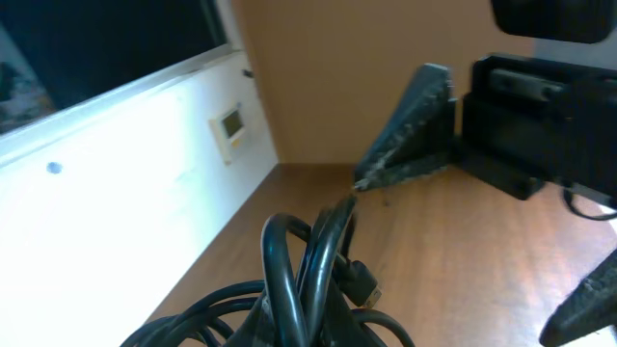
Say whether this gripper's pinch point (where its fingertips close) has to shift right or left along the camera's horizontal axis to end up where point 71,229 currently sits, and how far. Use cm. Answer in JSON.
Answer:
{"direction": "left", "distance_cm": 37.1}

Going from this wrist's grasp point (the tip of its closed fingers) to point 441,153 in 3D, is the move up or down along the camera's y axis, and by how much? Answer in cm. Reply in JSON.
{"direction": "up", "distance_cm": 4.7}

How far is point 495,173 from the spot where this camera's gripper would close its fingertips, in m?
0.138

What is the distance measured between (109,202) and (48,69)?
232 millimetres

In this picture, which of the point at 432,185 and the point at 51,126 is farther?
the point at 432,185

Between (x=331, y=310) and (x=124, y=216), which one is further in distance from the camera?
(x=124, y=216)

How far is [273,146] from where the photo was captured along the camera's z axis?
103.9 centimetres

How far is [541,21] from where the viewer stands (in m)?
0.121

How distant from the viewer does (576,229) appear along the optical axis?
1.875 ft

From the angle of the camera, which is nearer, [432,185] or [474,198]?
[474,198]

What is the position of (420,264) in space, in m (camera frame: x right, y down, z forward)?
(0.208, 0.168, 0.581)

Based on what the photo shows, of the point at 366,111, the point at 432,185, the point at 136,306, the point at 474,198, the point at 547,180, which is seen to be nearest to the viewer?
the point at 547,180

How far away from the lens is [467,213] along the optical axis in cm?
66.9

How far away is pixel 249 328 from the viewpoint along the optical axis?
60 mm

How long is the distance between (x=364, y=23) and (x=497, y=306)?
65.0cm

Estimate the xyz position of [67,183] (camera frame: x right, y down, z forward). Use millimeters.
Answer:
(-373, 15, 479)

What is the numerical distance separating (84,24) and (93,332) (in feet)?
1.736

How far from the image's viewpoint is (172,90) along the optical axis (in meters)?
0.659

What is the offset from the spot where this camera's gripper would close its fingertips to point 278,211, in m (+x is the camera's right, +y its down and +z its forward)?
(-0.081, 0.065, 0.732)

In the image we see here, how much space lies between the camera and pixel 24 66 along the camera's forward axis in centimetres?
46.9

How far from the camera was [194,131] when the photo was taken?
716 mm

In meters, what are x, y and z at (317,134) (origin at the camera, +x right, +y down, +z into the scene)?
(0.026, -0.122, 0.964)

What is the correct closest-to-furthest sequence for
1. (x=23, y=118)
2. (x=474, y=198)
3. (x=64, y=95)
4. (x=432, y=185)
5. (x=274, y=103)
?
(x=23, y=118) < (x=64, y=95) < (x=474, y=198) < (x=432, y=185) < (x=274, y=103)

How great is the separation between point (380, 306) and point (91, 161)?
538 millimetres

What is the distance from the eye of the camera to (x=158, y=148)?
2.065 feet

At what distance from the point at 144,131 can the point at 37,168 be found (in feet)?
0.614

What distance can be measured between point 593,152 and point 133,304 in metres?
0.686
